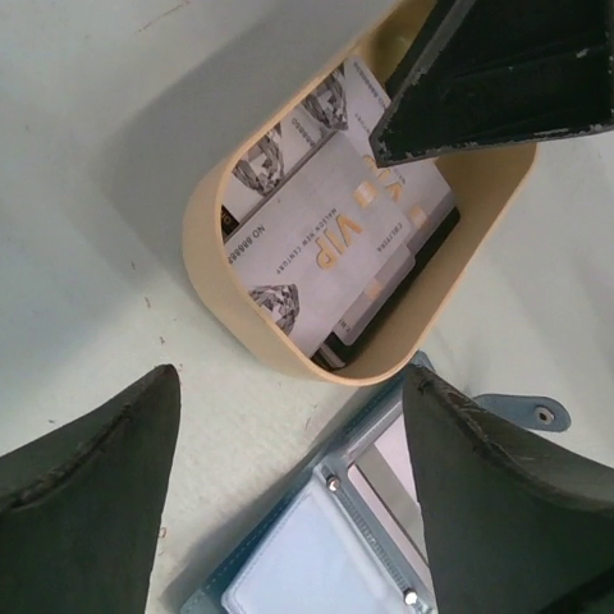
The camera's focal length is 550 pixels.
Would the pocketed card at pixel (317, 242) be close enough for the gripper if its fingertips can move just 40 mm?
no
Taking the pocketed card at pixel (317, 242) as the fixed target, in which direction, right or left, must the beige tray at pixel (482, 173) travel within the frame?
left
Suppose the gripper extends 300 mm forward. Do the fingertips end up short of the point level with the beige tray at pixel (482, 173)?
no
